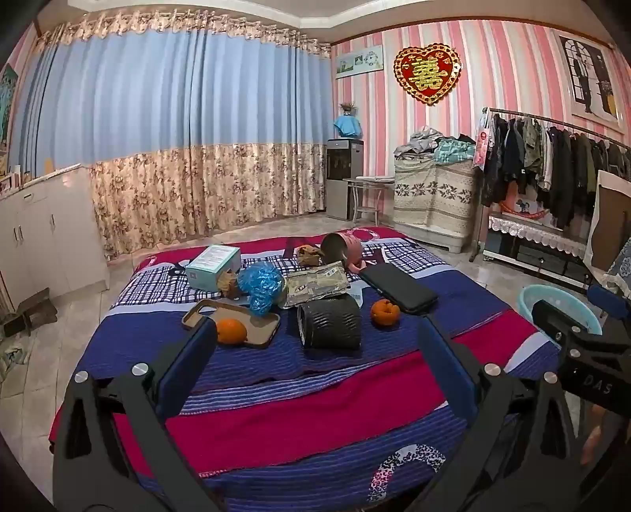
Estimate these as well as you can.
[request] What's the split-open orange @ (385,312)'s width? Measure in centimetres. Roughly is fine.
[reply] Around 4 cm
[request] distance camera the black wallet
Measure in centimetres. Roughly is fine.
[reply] Around 42 cm
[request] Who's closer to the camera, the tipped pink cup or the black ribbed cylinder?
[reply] The black ribbed cylinder
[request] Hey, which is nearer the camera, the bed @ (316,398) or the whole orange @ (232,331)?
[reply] The bed
